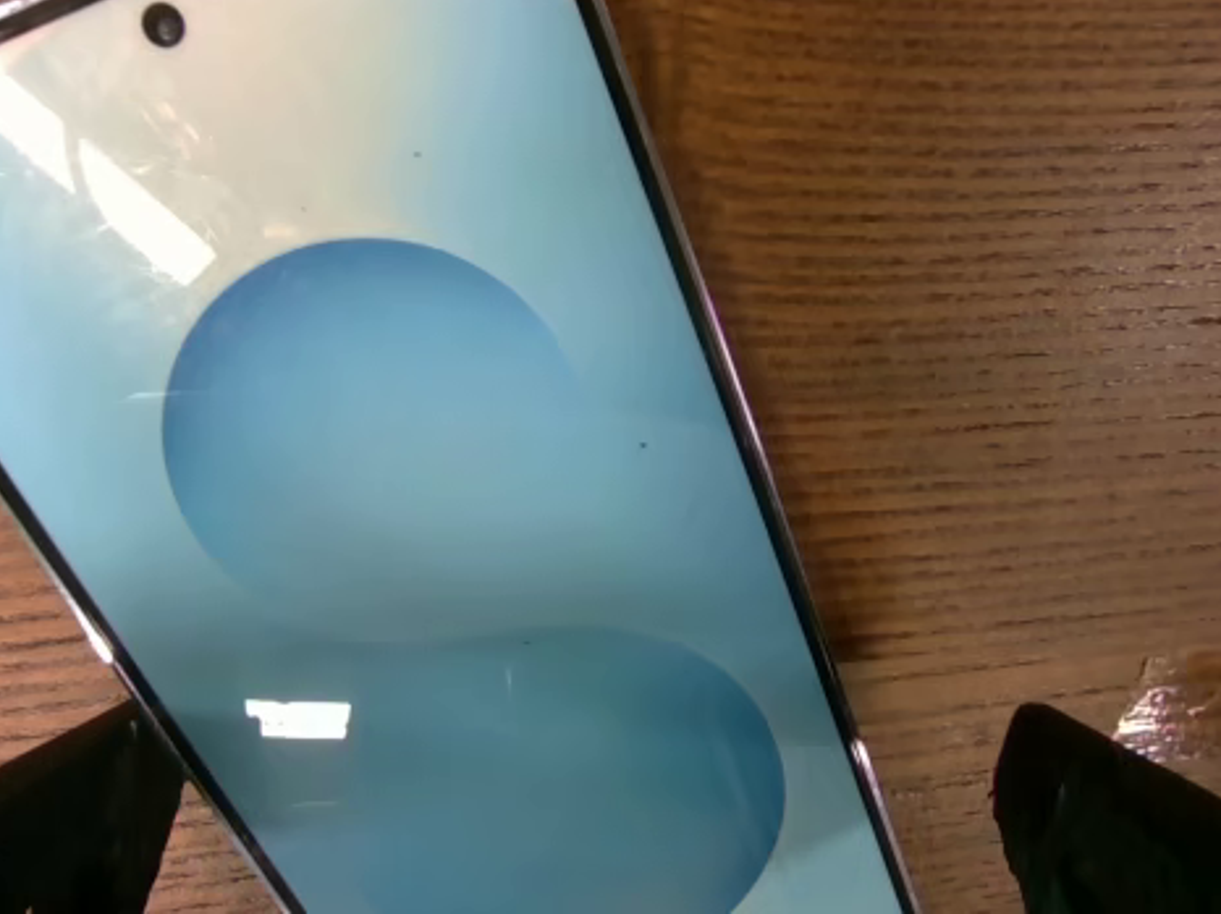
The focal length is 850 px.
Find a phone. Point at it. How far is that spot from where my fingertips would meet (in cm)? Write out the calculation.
Where the fingertips would meet: pixel (593, 745), depth: about 9.5 cm
Phone: pixel (242, 216), depth: about 8.3 cm
Ahead = object depth - fingertip depth = 8.3 - 9.5 = -1.2 cm
Right of the fingertips: about -3.4 cm
Down from the fingertips: about -5.6 cm
Straight-line distance = sqrt(ahead^2 + right^2 + down^2) = sqrt((-1.2)^2 + (-3.4)^2 + (-5.6)^2) = 6.7 cm
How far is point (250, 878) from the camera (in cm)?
10.6
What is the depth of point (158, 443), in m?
0.089
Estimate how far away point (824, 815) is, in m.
0.113
